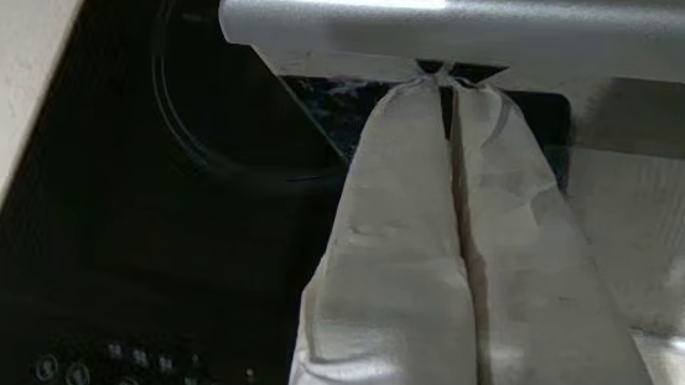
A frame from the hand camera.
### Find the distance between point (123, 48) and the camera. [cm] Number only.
47.2

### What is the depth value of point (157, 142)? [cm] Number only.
44.3

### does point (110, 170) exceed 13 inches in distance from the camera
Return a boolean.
True

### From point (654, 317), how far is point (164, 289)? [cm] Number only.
23.7

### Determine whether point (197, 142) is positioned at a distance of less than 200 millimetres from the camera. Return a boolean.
False

